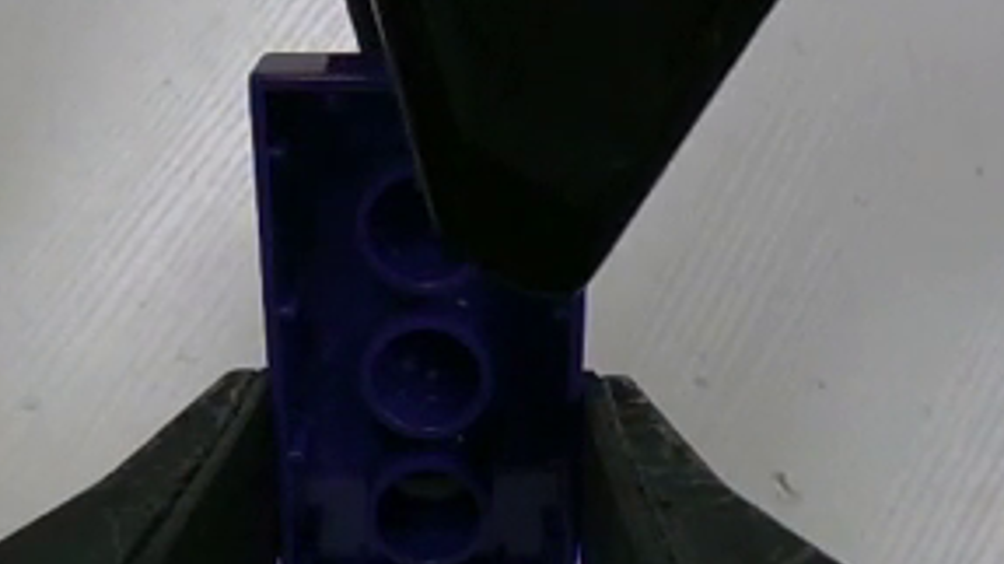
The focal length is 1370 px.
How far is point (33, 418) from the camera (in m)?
0.36
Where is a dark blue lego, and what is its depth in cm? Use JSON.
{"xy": [425, 376], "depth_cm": 13.6}
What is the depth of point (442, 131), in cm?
10.0
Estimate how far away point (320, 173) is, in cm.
12.9
